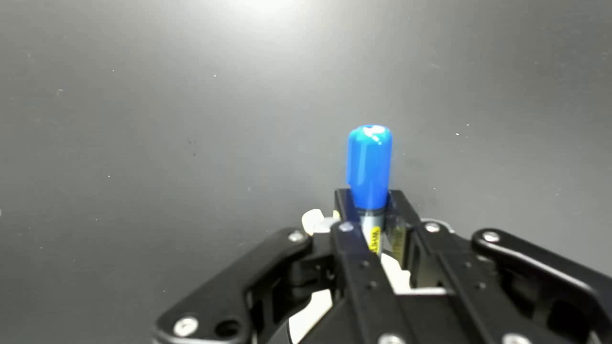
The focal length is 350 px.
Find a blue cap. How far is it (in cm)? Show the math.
Location: (370, 139)
Edges: (366, 209), (370, 125)
Span in pixels = √((370 - 366)² + (209 - 125)²) = 84 px
True span ≈ 3.9 cm
Distance = focal length × true span / span in pixels = 350 × 3.9 / 84 = 16.2 cm
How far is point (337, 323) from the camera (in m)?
0.09
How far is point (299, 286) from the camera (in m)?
0.12
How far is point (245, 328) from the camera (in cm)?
8.5
